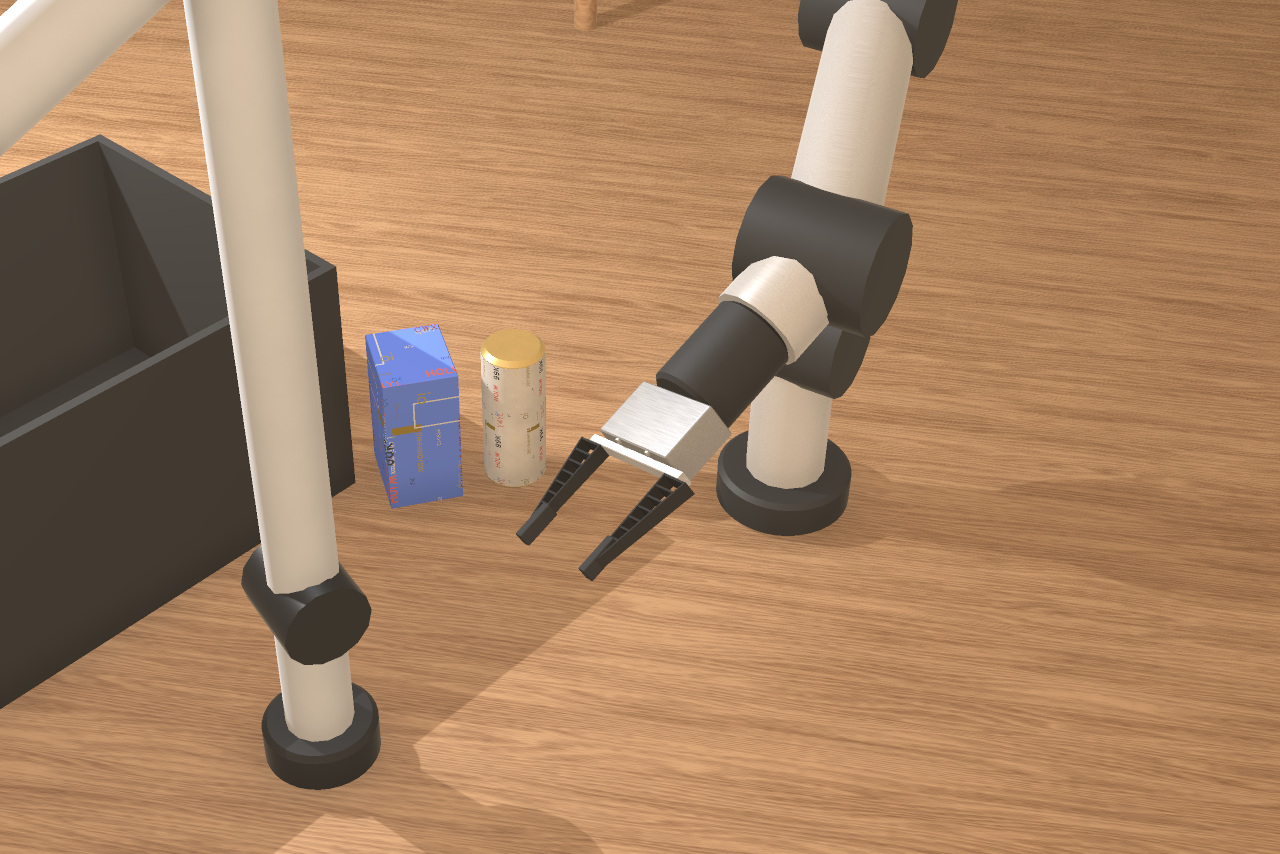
spatial distance the surface at column 182, row 248 to the surface at column 1083, row 93: 1.12 m
the surface at column 1052, row 118 depth from viewpoint: 2.09 m
deeper object, the can located at column 514, row 407 vs the surface at column 1083, row 93: the surface at column 1083, row 93
